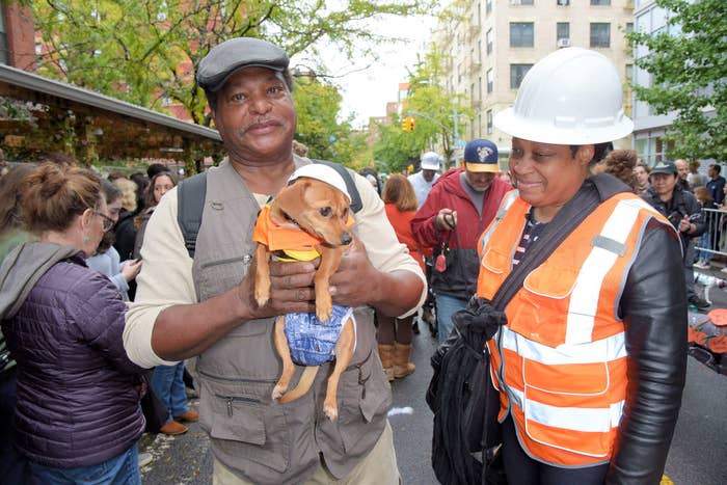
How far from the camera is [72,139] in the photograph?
23.2 ft

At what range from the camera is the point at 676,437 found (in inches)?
164

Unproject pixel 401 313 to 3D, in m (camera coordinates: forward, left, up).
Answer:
(1.92, -0.15, -0.28)

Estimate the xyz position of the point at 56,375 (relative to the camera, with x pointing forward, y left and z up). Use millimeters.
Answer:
(2381, 1510, -654)

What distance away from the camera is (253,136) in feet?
5.95

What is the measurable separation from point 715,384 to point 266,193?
5504 mm

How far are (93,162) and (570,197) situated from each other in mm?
7821

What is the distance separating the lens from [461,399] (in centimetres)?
224

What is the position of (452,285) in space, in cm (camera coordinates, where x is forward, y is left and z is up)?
(453, -83, -40)

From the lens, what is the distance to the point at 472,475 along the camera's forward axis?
2.23 meters

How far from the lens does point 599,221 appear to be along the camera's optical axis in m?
1.87

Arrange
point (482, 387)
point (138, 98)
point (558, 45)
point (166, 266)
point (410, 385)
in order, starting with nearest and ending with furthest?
1. point (166, 266)
2. point (482, 387)
3. point (410, 385)
4. point (138, 98)
5. point (558, 45)

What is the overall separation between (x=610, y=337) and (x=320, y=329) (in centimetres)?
109

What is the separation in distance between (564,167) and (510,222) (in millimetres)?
418

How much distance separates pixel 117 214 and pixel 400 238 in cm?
322

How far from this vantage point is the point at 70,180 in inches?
106

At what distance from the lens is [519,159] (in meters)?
2.14

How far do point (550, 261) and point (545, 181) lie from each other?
36cm

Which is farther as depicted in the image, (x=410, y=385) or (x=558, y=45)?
(x=558, y=45)

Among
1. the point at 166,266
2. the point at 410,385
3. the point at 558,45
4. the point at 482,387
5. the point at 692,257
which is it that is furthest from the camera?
the point at 558,45

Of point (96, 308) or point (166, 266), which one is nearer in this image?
point (166, 266)

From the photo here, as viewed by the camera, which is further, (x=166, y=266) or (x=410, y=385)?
(x=410, y=385)

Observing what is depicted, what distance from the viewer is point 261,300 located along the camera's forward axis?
59.9 inches
